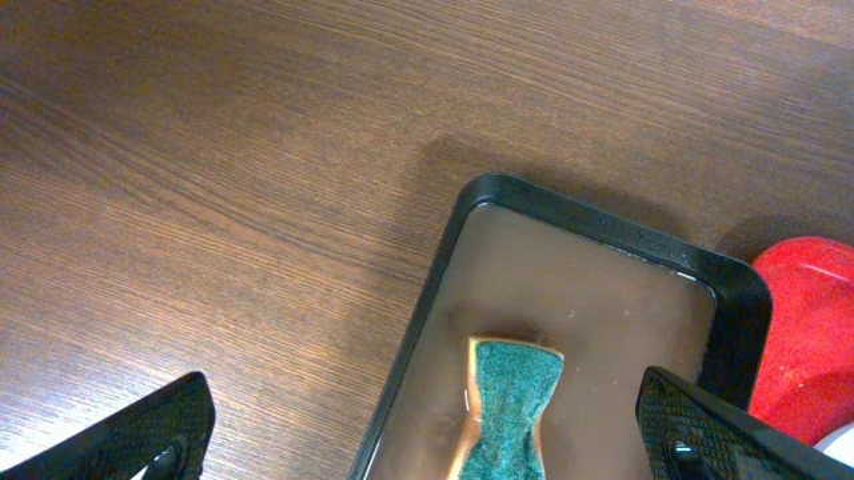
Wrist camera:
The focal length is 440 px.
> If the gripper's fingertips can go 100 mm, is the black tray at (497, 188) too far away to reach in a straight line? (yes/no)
yes
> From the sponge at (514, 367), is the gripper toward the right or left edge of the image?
left
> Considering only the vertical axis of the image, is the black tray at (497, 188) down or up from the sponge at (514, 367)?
up
